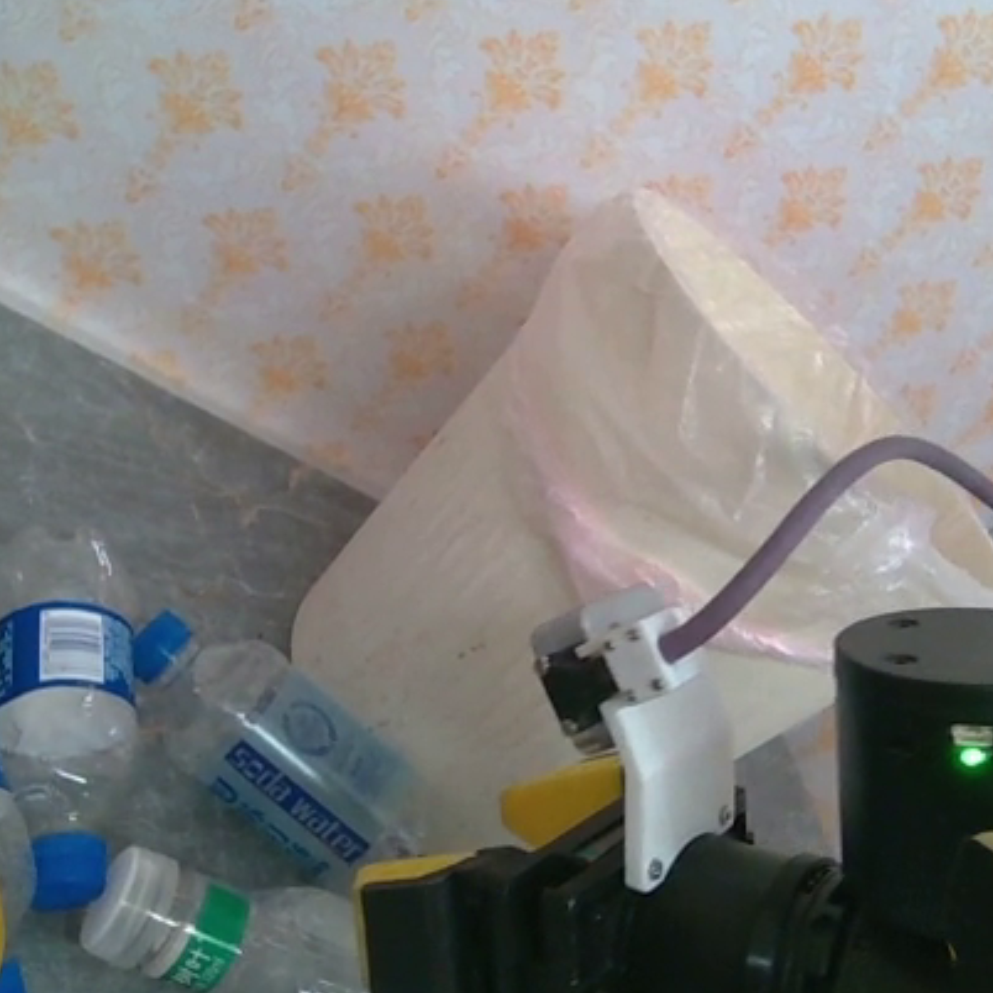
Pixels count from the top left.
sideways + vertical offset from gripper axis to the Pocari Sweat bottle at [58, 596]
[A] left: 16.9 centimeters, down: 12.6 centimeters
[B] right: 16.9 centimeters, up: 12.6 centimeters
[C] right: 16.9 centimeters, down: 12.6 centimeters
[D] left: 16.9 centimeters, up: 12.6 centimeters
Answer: [A] left: 16.9 centimeters, down: 12.6 centimeters
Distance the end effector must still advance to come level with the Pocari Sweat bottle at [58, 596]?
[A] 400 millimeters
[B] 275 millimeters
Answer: [B] 275 millimeters
